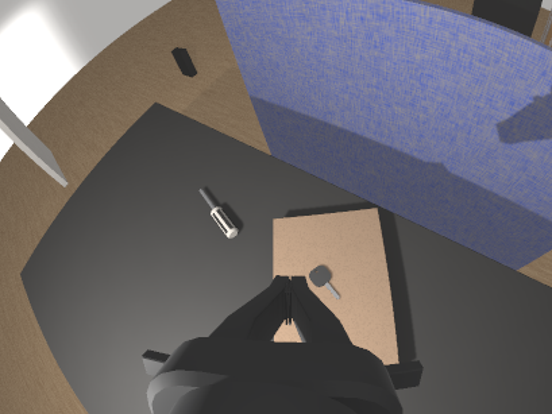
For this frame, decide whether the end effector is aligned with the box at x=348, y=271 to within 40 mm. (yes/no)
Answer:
no
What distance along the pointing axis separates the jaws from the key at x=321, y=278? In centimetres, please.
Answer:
21.1
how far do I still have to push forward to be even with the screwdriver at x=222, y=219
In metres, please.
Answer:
0.299
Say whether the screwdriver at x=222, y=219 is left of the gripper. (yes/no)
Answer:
yes
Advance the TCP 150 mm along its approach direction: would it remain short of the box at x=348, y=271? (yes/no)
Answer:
yes
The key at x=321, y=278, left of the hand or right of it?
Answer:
right
